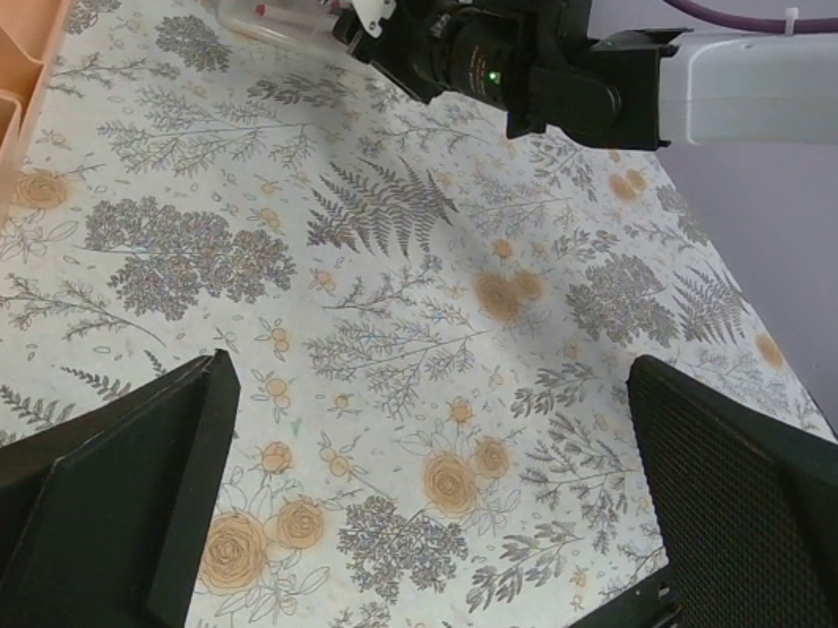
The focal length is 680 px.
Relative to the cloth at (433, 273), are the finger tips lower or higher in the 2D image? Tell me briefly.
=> The finger tips are lower in the 2D image.
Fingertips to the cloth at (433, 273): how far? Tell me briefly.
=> 15.2 inches from the fingertips.
